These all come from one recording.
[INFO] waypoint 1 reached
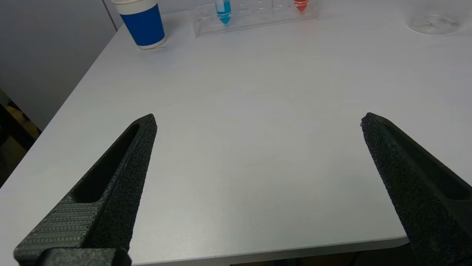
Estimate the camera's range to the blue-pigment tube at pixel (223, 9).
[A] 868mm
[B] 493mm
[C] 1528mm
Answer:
[B]
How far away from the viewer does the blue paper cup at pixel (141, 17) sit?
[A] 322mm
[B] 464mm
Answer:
[B]
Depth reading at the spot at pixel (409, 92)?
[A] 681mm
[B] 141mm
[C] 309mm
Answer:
[C]
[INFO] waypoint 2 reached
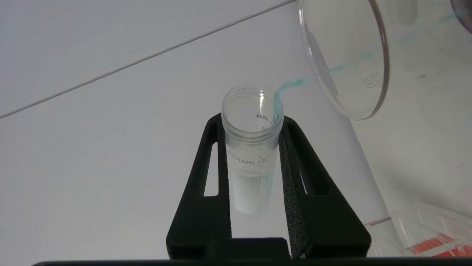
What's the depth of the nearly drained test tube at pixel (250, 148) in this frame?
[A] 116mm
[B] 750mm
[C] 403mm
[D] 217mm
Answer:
[A]
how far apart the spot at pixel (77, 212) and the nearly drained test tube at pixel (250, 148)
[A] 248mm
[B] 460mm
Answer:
[B]
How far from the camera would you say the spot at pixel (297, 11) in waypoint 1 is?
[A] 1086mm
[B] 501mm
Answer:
[B]
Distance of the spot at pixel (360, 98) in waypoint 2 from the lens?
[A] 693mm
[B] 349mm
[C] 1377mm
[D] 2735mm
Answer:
[B]
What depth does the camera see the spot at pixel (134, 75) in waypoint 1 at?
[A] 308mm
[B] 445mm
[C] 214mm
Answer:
[B]
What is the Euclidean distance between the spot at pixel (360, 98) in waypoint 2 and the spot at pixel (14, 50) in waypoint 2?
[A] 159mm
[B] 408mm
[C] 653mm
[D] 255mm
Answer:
[C]
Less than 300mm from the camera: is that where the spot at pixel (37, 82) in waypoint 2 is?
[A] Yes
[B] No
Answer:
[B]
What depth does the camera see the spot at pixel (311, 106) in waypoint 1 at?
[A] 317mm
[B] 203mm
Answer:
[A]
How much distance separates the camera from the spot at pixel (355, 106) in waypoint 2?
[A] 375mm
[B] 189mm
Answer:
[A]
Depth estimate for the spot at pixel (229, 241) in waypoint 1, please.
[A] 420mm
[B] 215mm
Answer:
[B]
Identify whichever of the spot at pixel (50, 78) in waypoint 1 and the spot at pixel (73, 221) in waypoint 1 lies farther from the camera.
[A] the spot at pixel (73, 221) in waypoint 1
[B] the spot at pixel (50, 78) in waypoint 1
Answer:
[B]
